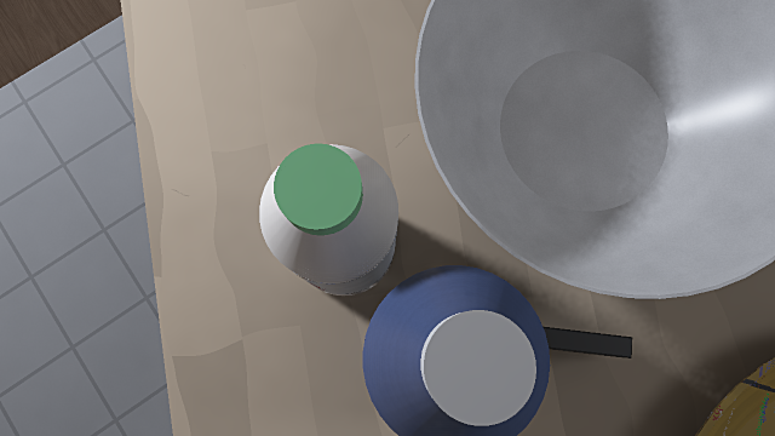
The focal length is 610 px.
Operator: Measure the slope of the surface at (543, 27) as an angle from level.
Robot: about 45 deg
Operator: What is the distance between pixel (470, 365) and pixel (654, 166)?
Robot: about 24.4 cm
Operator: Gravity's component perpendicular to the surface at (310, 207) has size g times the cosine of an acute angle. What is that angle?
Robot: about 0 deg
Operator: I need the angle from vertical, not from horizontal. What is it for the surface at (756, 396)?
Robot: about 54 deg
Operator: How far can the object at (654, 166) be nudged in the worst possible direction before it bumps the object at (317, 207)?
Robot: about 2.4 cm
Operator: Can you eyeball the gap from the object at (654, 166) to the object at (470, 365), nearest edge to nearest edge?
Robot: about 2.0 cm
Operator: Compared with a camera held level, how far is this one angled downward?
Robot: about 79 deg
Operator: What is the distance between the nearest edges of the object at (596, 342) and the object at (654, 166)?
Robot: about 2.7 cm
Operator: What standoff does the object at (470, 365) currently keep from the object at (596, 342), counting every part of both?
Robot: about 1.0 cm
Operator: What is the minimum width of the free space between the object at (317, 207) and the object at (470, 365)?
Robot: about 1.4 cm
